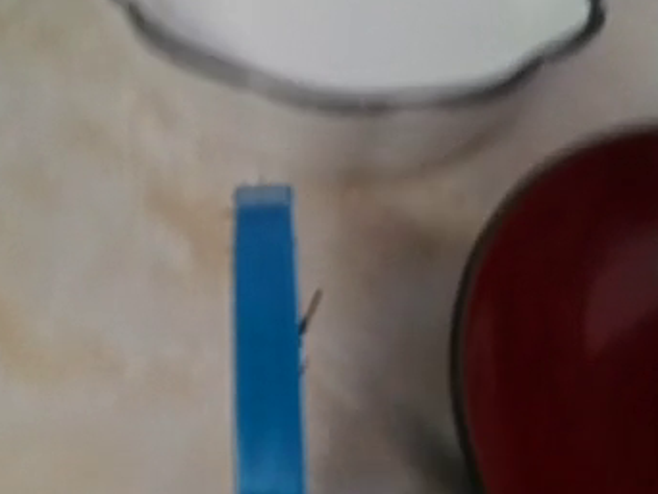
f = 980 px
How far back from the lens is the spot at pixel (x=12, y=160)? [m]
About 0.240 m
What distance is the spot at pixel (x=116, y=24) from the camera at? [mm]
About 271 mm
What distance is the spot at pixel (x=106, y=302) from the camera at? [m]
About 0.220 m
